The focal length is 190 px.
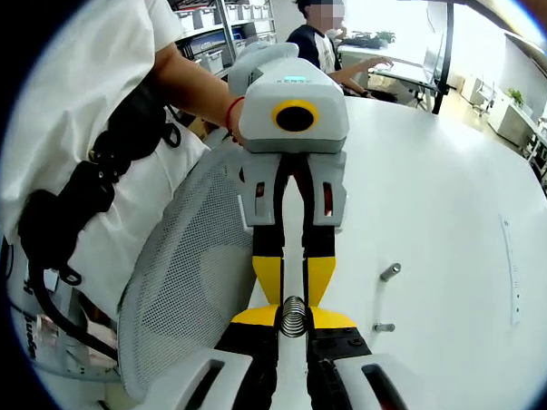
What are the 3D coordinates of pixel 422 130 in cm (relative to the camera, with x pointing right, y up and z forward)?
(45.6, 24.5, 43.7)

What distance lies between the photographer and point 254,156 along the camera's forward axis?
0.500 feet

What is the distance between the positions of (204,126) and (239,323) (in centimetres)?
181.9

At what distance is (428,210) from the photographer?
29.4 cm

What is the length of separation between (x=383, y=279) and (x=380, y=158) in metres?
0.282

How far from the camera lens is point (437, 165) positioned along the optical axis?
13.82 inches

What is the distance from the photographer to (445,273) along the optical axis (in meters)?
0.219

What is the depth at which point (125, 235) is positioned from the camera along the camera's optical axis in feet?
0.507

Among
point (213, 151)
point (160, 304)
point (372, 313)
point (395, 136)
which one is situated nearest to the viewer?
point (160, 304)

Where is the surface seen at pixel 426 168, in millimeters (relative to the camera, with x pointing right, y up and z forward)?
(367, 96, 353)

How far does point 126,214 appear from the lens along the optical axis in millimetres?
153

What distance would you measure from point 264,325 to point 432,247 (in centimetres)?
33.6

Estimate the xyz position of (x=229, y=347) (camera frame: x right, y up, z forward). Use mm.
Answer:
(-19, -58, 62)

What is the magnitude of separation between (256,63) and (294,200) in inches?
11.19

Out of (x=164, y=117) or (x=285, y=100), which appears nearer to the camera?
(x=285, y=100)

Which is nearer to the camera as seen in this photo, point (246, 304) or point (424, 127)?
point (246, 304)

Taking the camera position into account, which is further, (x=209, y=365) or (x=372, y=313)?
(x=372, y=313)

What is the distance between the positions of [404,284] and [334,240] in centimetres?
21.7

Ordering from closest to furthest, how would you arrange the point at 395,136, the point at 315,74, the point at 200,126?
the point at 315,74 < the point at 395,136 < the point at 200,126

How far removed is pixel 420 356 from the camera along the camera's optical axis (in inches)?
6.16

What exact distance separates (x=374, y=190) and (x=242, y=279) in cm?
30.2

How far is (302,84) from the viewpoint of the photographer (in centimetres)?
9.3

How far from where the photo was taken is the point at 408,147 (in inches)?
15.78
